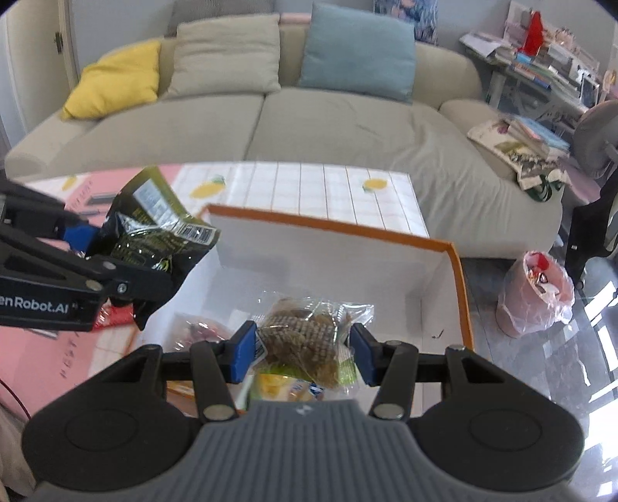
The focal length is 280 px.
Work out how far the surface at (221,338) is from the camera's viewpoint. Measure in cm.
about 27.9 cm
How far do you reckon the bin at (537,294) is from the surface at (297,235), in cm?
about 72.5 cm
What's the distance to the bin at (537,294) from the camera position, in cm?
about 61.2 cm
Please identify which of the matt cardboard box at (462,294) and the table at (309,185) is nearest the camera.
the matt cardboard box
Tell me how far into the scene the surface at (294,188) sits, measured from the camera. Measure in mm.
about 550 mm
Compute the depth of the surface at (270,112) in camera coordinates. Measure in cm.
about 80.7 cm
